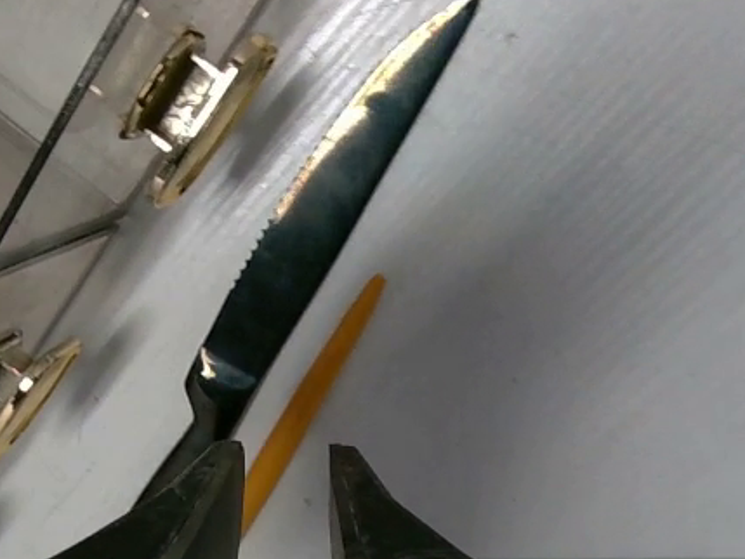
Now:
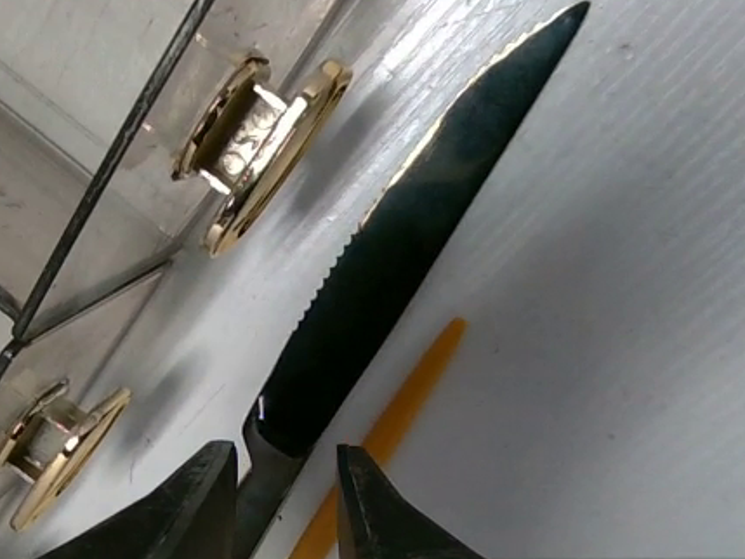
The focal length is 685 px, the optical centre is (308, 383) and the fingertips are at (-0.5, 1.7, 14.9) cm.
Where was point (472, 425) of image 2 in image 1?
[393, 375]
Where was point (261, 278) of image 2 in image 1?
[200, 242]
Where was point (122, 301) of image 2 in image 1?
[72, 258]
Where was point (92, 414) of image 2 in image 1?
[46, 357]
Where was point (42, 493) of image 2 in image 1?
out of view
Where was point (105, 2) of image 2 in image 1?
out of view
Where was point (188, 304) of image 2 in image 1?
[133, 267]
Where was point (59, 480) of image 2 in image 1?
[12, 428]
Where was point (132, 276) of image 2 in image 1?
[83, 233]
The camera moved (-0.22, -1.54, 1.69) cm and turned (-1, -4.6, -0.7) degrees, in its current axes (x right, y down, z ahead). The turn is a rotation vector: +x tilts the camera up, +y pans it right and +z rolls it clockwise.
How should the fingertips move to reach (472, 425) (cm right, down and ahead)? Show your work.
In image 1: (393, 375)
Lens distortion: small
With the camera's turn undone = (393, 375) rotated by (1, 4.6, 0.7) degrees = (450, 364)
Shift in y = 364 - 425 = -61 px
Pixels from centre = 364 - 383 = -19 px
Depth = (focal length * move down - pixels from centre * move ahead) / shift = (685 * (-1.54) - (-19) * 1.69) / (-61) = (-1054.9 - (-32.11)) / (-61) = -1022.79 / (-61) = 16.8 cm
Right of the camera = (x - centre x) * depth / focal length = (472 - 308) * 16.8 / 685 = 4.0 cm
Down from the camera = (y - centre y) * depth / focal length = (425 - 383) * 16.8 / 685 = 1.0 cm
From the fingertips = (right, down, depth) - fingertips = (4.0, 1.0, 16.8) - (-0.5, 1.7, 14.9) = (4.5, -0.7, 1.9) cm
Between the fingers? no
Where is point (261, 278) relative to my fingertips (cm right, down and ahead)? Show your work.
In image 1: (200, 242)
Lens distortion: small
With the camera's turn undone = (200, 242) rotated by (1, 4.6, 0.7) degrees = (257, 230)
Shift in y = 230 - 278 = -48 px
Pixels from centre = 230 - 383 = -153 px
Depth = (focal length * move down - pixels from centre * move ahead) / shift = (685 * (-1.54) - (-153) * 1.69) / (-48) = (-1054.9 - (-258.57)) / (-48) = -796.33 / (-48) = 16.6 cm
Right of the camera = (x - centre x) * depth / focal length = (261 - 308) * 16.6 / 685 = -1.1 cm
Down from the camera = (y - centre y) * depth / focal length = (278 - 383) * 16.6 / 685 = -2.5 cm
From the fingertips = (right, down, depth) - fingertips = (-1.1, -2.5, 16.6) - (-0.5, 1.7, 14.9) = (-0.6, -4.2, 1.7) cm
Between the fingers? no
